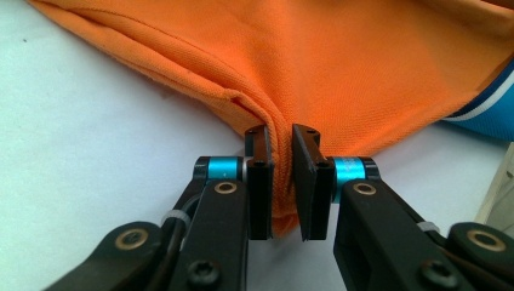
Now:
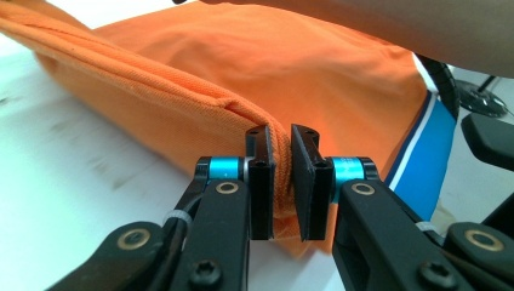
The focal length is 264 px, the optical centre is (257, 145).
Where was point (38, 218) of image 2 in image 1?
[82, 117]
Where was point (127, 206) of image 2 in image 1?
[179, 117]
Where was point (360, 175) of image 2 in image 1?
on the gripper
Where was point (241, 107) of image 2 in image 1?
moved
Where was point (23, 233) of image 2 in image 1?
[67, 129]
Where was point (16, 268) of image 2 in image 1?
[59, 162]
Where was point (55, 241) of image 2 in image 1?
[99, 142]
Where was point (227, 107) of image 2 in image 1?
moved
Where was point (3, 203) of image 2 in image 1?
[47, 97]
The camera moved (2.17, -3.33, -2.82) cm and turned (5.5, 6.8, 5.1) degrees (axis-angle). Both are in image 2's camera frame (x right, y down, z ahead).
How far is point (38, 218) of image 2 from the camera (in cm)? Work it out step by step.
In image 1: (82, 117)
Lens distortion: small
With the camera's turn undone = (82, 117) rotated by (-5.5, -6.8, -5.1) degrees = (33, 160)
Shift in y = 160 − 218 = -58 px
Pixels from centre = 160 − 145 = 15 px
Depth = (focal length × move down − pixels from centre × move ahead) / shift = (264 × (-3.33) − 15 × (-2.82)) / (-58) = (-879.12 − (-42.3)) / (-58) = -836.82 / (-58) = 14.4 cm
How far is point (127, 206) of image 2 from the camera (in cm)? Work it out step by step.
In image 1: (179, 117)
Lens distortion: small
With the camera's turn undone = (179, 117) rotated by (-5.5, -6.8, -5.1) degrees = (143, 151)
Shift in y = 151 − 206 = -55 px
Pixels from centre = 151 − 145 = 6 px
Depth = (focal length × move down − pixels from centre × move ahead) / shift = (264 × (-3.33) − 6 × (-2.82)) / (-55) = (-879.12 − (-16.92)) / (-55) = -862.2 / (-55) = 15.7 cm
